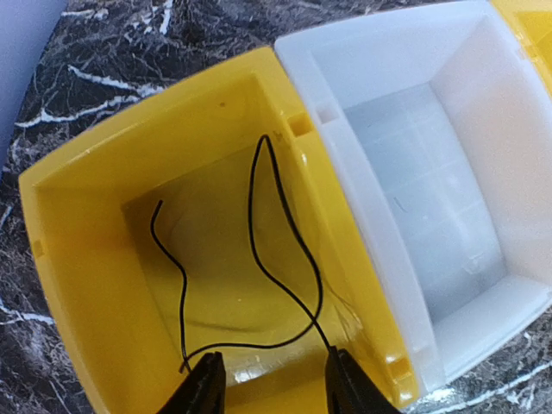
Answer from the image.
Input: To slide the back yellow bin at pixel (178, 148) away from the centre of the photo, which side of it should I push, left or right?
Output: right
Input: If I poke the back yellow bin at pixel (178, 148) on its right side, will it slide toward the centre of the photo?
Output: no
